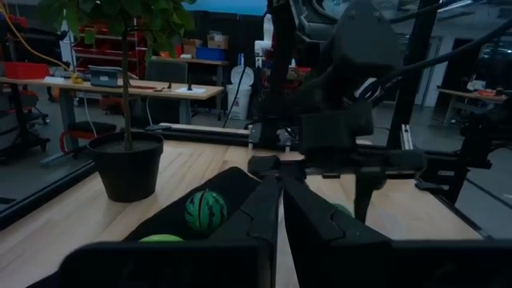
The gap from the gripper tips to the plant pot at 126,167 is around 39 cm.
